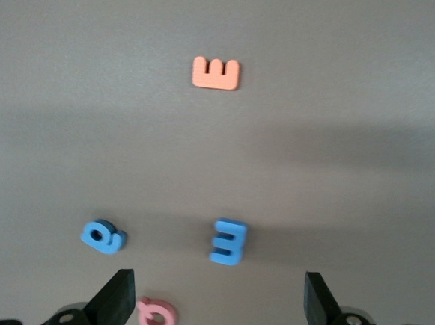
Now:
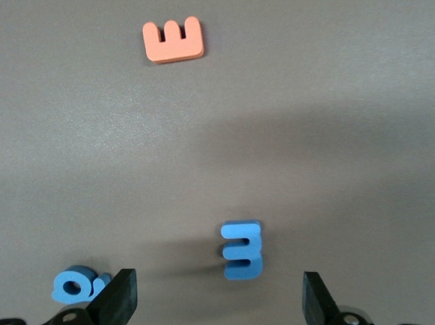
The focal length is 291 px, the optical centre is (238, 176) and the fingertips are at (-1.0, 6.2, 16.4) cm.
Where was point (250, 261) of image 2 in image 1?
[231, 252]
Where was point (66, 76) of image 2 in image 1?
[126, 83]
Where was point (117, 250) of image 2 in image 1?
[135, 217]
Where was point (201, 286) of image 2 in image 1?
[190, 260]
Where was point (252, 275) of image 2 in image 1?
[231, 262]
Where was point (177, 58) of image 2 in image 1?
[214, 88]
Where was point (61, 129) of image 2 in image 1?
[115, 118]
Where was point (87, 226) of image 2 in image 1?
[117, 192]
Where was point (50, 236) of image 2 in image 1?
[89, 193]
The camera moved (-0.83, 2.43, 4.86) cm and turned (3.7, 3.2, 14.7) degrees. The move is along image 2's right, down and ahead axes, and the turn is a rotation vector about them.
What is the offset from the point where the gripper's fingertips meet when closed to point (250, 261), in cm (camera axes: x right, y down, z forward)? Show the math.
Match in image 1: (231, 252)
Lens distortion: small
Without the rotation = (231, 252) rotated by (-3.7, -3.2, -14.7) degrees = (237, 274)
Disparity in x = 237 − 250 = -13 px
Pixels from centre = 237 − 238 = -1 px
Depth = (focal length × move right − pixels from centre × move ahead) / disparity = (291 × (-0.83) − (-1) × 4.86) / (-13) = (-241.53 − (-4.86)) / (-13) = -236.67 / (-13) = 18.2 cm
Right of the camera = (x − centre x) × depth / focal length = (250 − 238) × 18.2 / 291 = 0.8 cm
Down from the camera = (y − centre y) × depth / focal length = (261 − 176) × 18.2 / 291 = 5.3 cm
From the fingertips = (right, down, depth) − fingertips = (0.8, 5.3, 18.2) − (-1.0, 6.2, 16.4) = (1.8, -0.9, 1.8) cm
Between the fingers? no
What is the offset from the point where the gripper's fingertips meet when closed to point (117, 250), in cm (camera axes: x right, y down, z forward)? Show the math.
Match in image 1: (135, 217)
Lens distortion: small
Without the rotation = (135, 217) rotated by (-3.7, -3.2, -14.7) degrees = (132, 265)
Disparity in x = 132 − 117 = 15 px
Pixels from centre = 132 − 238 = -106 px
Depth = (focal length × move right − pixels from centre × move ahead) / disparity = (291 × (-0.83) − (-106) × 4.86) / 15 = (-241.53 − (-515.16)) / 15 = 273.63 / 15 = 18.2 cm
Right of the camera = (x − centre x) × depth / focal length = (117 − 238) × 18.2 / 291 = -7.6 cm
Down from the camera = (y − centre y) × depth / focal length = (250 − 176) × 18.2 / 291 = 4.6 cm
From the fingertips = (right, down, depth) − fingertips = (-7.6, 4.6, 18.2) − (-1.0, 6.2, 16.4) = (-6.6, -1.6, 1.8) cm
Between the fingers? no
